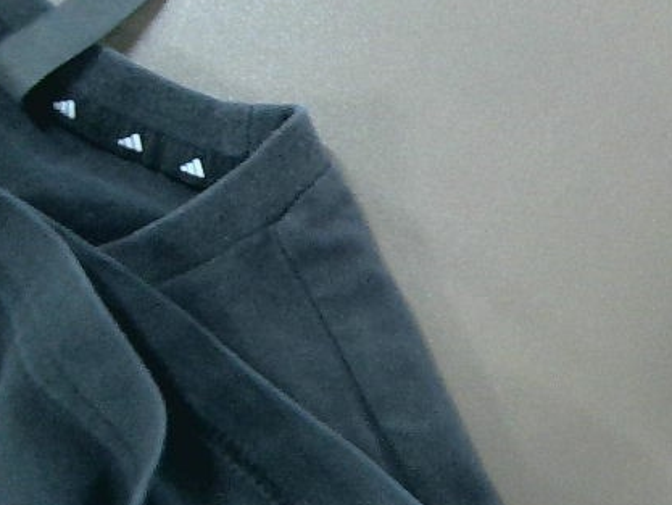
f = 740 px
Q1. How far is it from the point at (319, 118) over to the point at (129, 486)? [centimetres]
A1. About 10.1 cm

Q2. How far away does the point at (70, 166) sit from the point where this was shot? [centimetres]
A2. About 19.5 cm

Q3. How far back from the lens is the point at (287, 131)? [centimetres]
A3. About 17.9 cm

